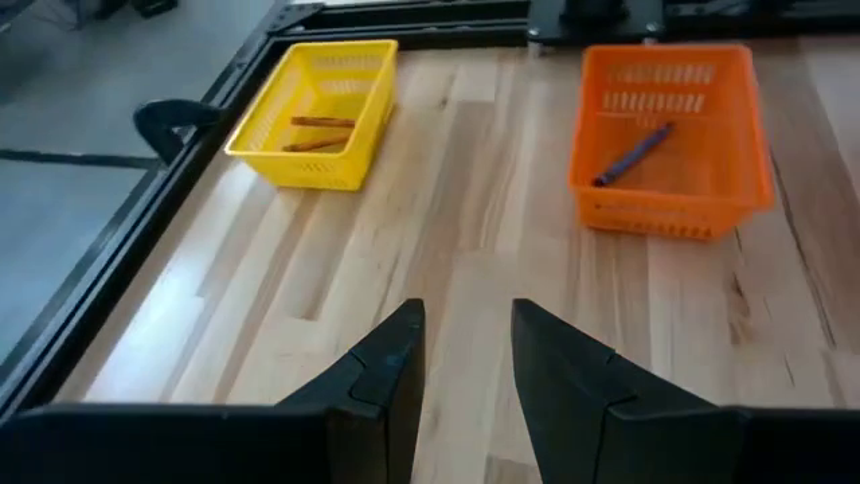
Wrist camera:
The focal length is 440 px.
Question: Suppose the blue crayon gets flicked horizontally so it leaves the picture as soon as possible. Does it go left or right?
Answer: right

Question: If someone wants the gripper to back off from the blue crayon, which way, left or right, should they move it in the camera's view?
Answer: left

